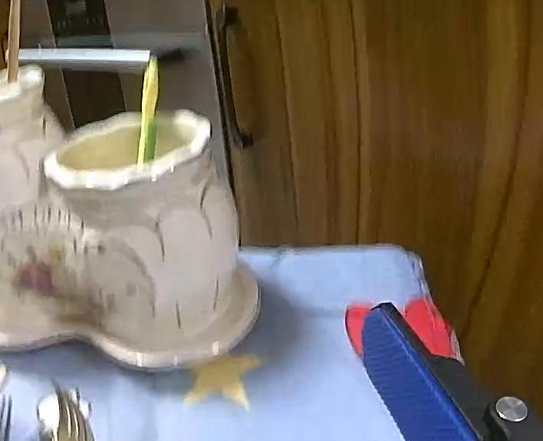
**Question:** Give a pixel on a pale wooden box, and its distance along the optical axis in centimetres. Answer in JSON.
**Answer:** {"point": null, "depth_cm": null}

**Question:** The yellow-green plastic utensil — depth? Report lengths in centimetres. Answer in JSON.
**Answer:** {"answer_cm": 23.3}

**Question:** Give the pixel coordinates of any ceramic holder. Answer in JSON.
**Answer:** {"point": [88, 228]}

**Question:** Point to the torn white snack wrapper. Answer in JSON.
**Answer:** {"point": null}

